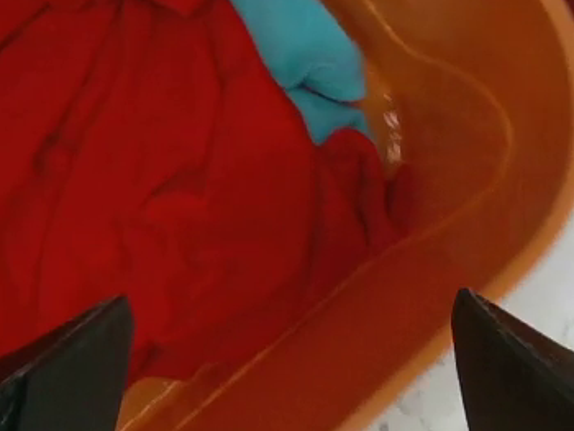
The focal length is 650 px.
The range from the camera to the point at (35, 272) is 30 cm.
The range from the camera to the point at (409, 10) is 31 cm.
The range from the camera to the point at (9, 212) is 29 cm.
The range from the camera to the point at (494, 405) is 12 cm.
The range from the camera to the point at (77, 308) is 31 cm.
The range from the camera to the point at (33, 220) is 30 cm.
